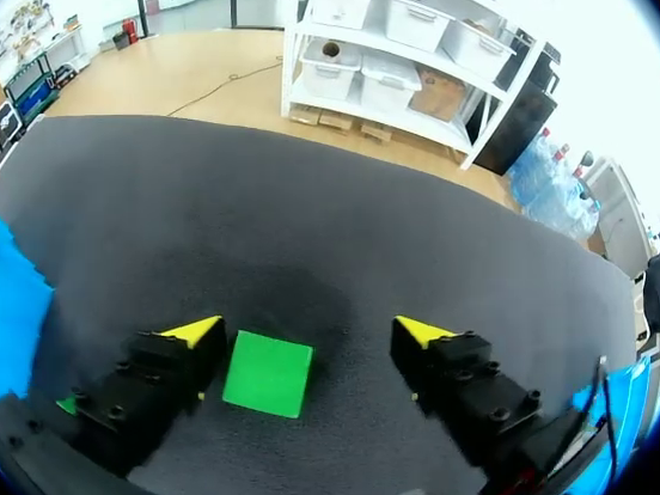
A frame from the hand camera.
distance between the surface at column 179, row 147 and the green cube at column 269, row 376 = 169 millimeters
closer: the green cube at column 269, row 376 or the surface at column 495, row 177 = the green cube at column 269, row 376
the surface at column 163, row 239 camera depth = 125 millimeters
